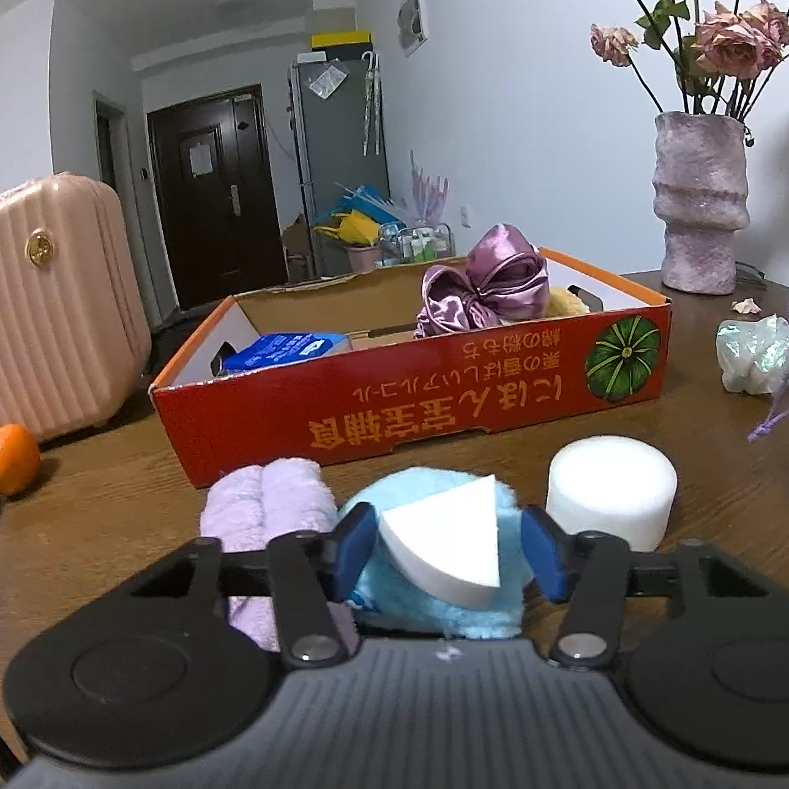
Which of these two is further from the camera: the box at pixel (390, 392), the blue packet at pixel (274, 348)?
My answer is the blue packet.
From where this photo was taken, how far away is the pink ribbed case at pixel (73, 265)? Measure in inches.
Its depth is about 10.4 in.
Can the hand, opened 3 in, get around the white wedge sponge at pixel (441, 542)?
Yep.
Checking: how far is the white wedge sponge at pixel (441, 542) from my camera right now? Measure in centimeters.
About 13.5 cm.
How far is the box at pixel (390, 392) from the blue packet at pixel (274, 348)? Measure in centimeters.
I get 9.8 cm.
